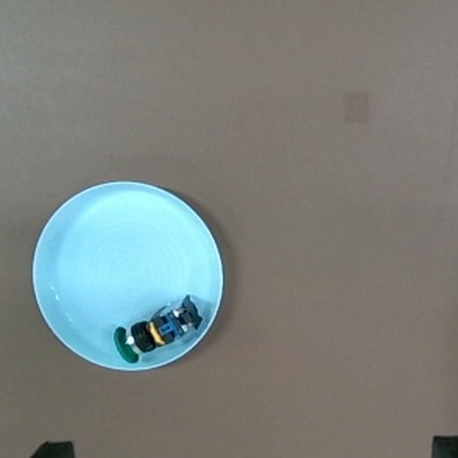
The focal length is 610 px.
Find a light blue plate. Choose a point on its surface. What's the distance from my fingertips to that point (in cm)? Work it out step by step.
Where the fingertips would meet: at (258, 451), depth ≈ 16.4 cm
Light blue plate: at (91, 264), depth ≈ 59.2 cm
Forward = object depth − fingertip depth = 59.2 − 16.4 = 42.8 cm
Right of the fingertips ≈ -19.1 cm
Down from the fingertips ≈ -2.2 cm
Distance = √(forward² + right² + down²) = √(42.8² + (-19.1)² + (-2.2)²) = 46.9 cm
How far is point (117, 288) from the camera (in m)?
0.594
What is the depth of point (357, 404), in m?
0.603
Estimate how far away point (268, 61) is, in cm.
57.0
